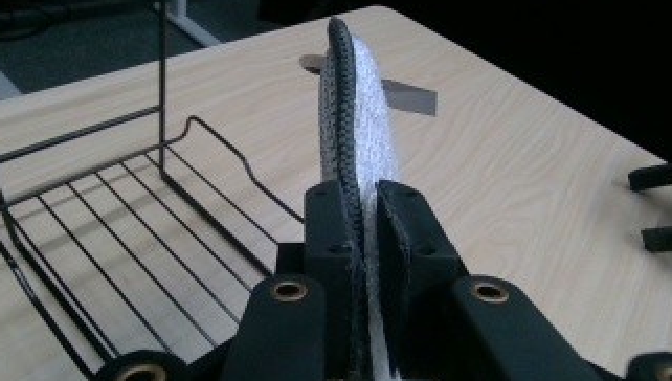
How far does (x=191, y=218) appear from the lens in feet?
1.033

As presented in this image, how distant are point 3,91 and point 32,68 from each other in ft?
0.646

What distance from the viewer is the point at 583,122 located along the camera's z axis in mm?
593

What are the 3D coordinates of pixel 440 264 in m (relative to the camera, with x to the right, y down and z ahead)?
(0.018, 0.013, 0.077)

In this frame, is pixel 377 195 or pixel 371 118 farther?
pixel 371 118

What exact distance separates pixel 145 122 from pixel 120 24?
166.8 centimetres

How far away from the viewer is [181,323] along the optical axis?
259mm

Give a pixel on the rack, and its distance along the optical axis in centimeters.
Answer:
(116, 241), 28.4 centimeters

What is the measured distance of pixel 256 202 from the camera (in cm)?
34.2

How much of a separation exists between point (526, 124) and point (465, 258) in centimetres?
26.2

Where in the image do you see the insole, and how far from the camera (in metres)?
[359, 114], 0.134 metres

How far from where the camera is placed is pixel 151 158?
0.342m

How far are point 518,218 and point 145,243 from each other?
0.314 meters

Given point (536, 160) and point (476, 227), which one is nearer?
point (476, 227)

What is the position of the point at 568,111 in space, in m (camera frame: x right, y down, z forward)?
(0.306, -0.104, 0.607)

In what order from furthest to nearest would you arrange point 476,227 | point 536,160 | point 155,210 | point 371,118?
point 536,160 → point 476,227 → point 155,210 → point 371,118

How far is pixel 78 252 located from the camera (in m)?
0.272

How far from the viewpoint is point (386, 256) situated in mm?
93

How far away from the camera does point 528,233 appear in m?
0.405
